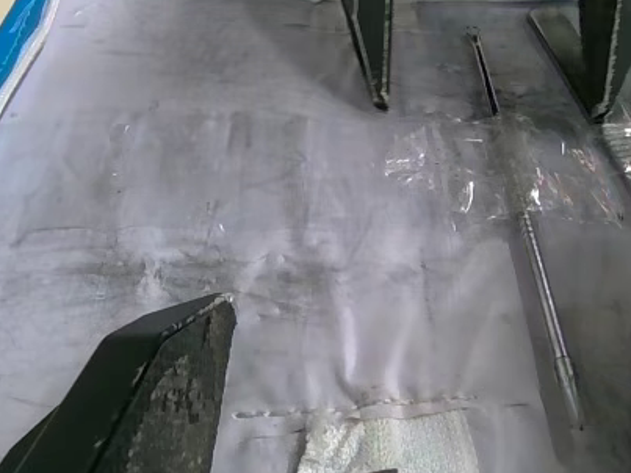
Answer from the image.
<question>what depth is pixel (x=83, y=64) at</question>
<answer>I'd say 15.4 cm.</answer>
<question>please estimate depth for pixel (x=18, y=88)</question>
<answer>It's roughly 14.8 cm from the lens.</answer>
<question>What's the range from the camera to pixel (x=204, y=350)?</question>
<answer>It's 8.4 cm away.</answer>
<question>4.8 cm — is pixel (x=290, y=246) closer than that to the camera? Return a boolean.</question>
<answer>false</answer>
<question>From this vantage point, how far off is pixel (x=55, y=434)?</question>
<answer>Estimated at 6.3 cm.</answer>
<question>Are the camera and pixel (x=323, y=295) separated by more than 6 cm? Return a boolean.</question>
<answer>true</answer>
